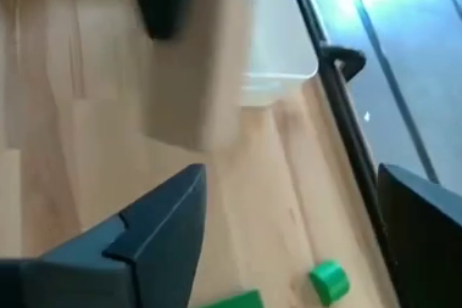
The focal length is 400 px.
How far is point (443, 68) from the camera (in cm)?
246.9
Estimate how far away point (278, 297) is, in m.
0.383
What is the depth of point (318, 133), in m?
0.509
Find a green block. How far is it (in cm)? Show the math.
Location: (328, 276)
Edges: (315, 289), (345, 274)
Span in the image = √((345 - 315)² + (289 - 274)²) = 34 px
Real span ≈ 3.4 cm
Distance from the camera = focal length · real span / span in the image = 400 · 3.4 / 34 = 40.0 cm
